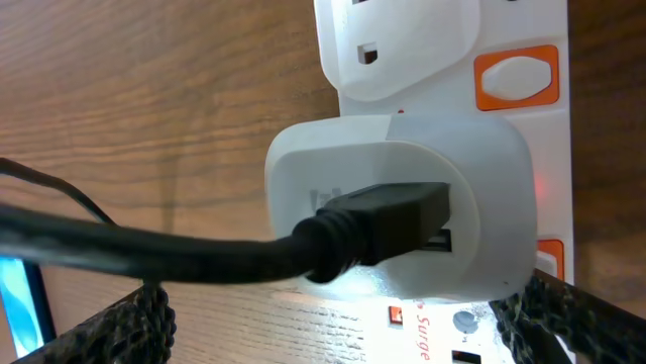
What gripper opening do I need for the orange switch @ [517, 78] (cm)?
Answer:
1.5cm
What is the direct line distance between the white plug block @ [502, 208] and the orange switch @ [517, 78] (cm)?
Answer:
Just about 4.3cm.
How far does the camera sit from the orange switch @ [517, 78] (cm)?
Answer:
Roughly 8.7cm.
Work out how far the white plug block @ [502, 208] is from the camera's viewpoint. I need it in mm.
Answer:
Somewhere near 65mm.
